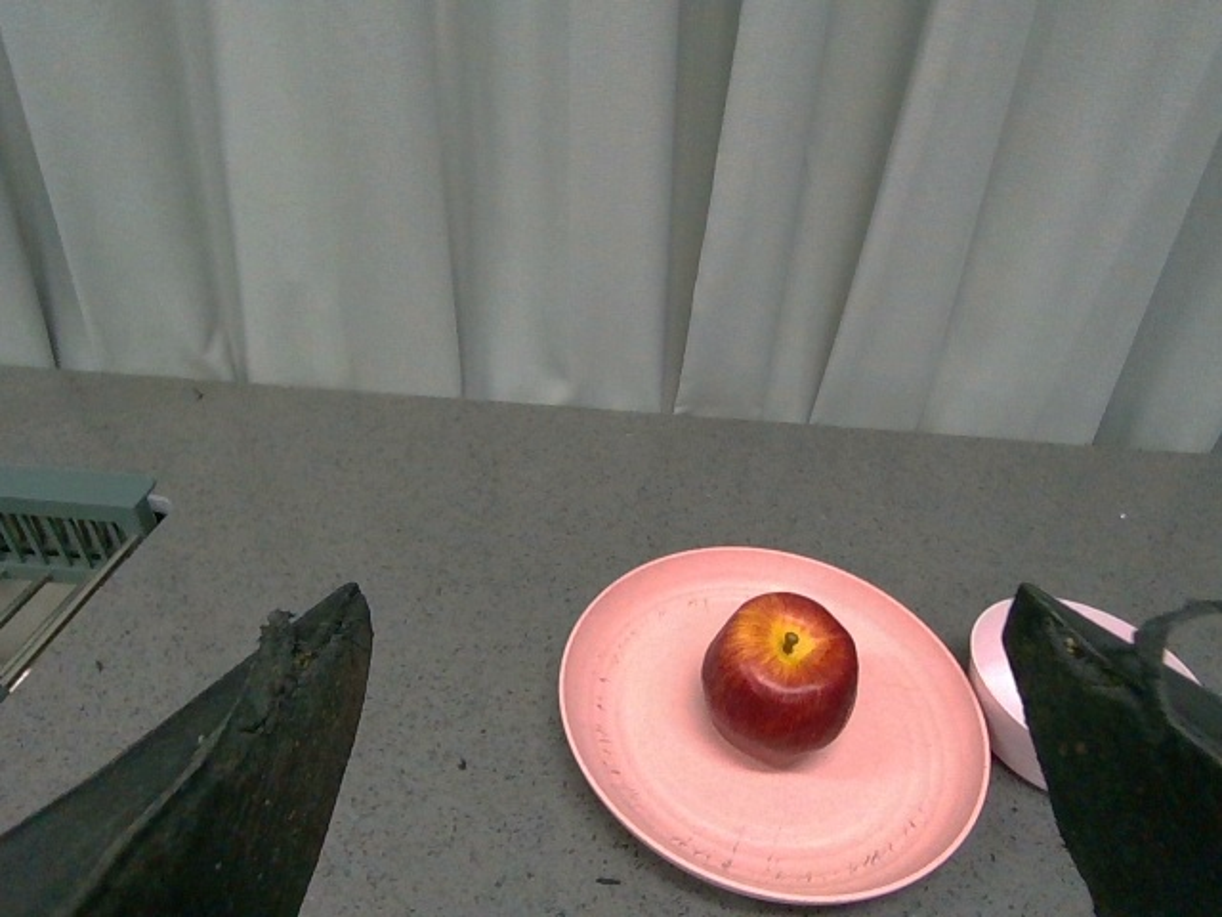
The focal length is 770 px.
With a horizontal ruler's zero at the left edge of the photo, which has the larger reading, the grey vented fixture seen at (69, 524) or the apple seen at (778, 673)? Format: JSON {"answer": "the apple"}
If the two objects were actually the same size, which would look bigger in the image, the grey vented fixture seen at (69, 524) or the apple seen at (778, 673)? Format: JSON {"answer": "the apple"}
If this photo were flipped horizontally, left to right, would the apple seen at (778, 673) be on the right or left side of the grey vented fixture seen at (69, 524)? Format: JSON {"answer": "left"}
